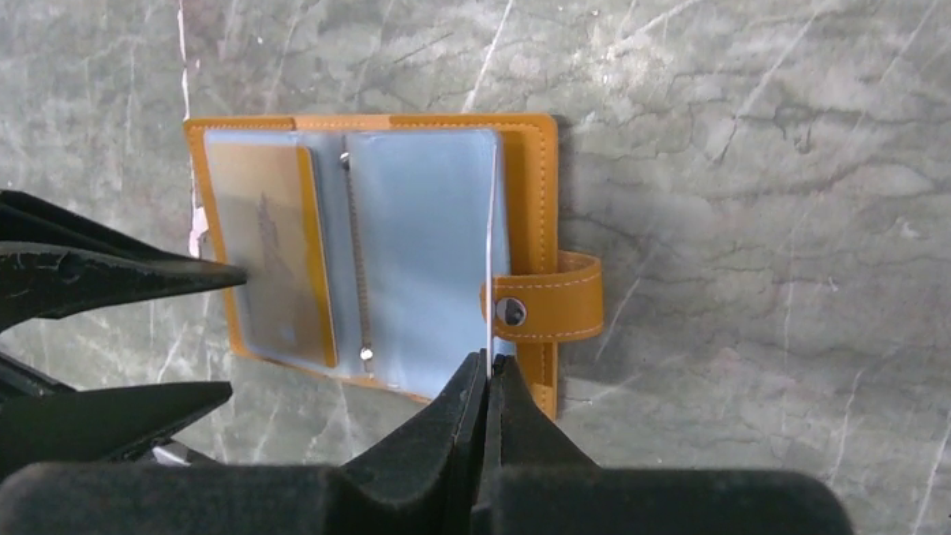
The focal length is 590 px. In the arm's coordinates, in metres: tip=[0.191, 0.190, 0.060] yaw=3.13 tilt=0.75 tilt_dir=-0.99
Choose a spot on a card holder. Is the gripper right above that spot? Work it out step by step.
Card holder: at (416, 167)
Going straight down, the gripper lands at: (540, 331)
Error right in the image ≈ -0.048 m
Error up in the image ≈ 0.045 m
Image right, in the arm's axes = (cos(yaw), sin(yaw)) = (cos(3.13), sin(3.13)) = (-1.000, 0.012)
Image up, in the arm's axes = (-sin(yaw), cos(yaw)) = (-0.012, -1.000)
Move = error right × image right + error up × image up = -0.048 × (-1.000, 0.012) + 0.045 × (-0.012, -1.000) = (0.047, -0.046) m
Goal = tip + move = (0.191, 0.190) + (0.047, -0.046) = (0.238, 0.144) m
Length of the move = √(0.047² + (-0.046)²) = 0.066 m
Lined up (within 0.02 m)? 0.066 ≥ 0.02, so no
